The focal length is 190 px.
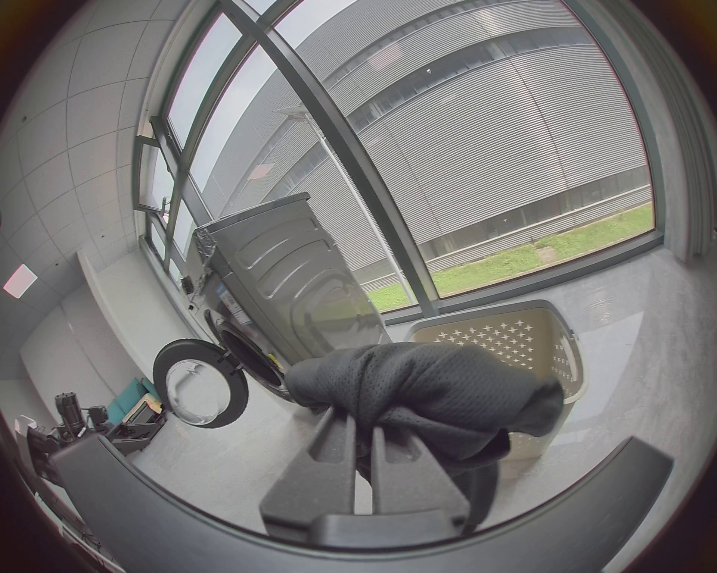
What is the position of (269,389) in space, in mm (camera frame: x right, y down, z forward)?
(-386, 441, 724)

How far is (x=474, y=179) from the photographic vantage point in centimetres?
67.8

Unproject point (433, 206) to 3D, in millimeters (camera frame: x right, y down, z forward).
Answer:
(332, -363, 808)

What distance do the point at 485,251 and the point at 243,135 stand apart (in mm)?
1614

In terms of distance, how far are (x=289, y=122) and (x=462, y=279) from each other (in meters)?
1.274

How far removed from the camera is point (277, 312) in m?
0.430

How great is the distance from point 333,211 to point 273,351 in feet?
2.681

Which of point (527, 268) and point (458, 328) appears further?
point (527, 268)

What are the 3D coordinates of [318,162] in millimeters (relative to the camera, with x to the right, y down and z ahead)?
(-215, -652, 900)

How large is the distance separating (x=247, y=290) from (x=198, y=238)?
0.504ft

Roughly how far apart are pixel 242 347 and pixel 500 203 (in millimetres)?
1255

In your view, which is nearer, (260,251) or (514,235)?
(260,251)

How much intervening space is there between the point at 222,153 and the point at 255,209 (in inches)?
51.22

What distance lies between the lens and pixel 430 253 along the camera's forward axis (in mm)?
941

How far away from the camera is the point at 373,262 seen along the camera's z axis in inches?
42.78

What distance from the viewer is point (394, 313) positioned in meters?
1.202

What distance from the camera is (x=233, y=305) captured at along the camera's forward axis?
1.263ft

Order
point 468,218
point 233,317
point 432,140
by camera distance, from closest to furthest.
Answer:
point 233,317, point 432,140, point 468,218

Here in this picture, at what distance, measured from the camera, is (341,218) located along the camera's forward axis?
1015 mm

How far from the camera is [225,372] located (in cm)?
67.4

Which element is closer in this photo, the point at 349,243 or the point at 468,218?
the point at 468,218

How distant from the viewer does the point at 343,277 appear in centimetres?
64.7

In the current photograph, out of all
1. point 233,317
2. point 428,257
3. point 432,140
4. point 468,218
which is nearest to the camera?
point 233,317
